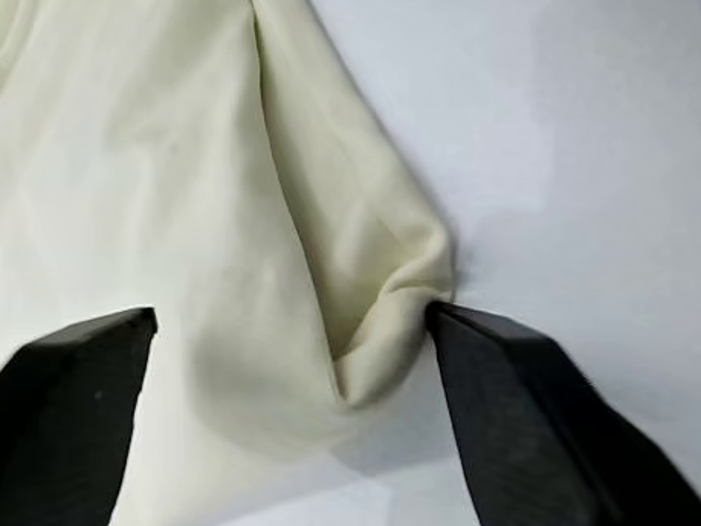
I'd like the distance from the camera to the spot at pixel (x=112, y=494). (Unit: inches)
Around 3.0 inches.

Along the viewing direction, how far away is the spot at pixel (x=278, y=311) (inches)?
Around 3.8 inches.

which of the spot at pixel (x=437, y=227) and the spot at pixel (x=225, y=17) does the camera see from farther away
The spot at pixel (x=225, y=17).

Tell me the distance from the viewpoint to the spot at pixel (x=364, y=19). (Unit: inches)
Around 4.4 inches.

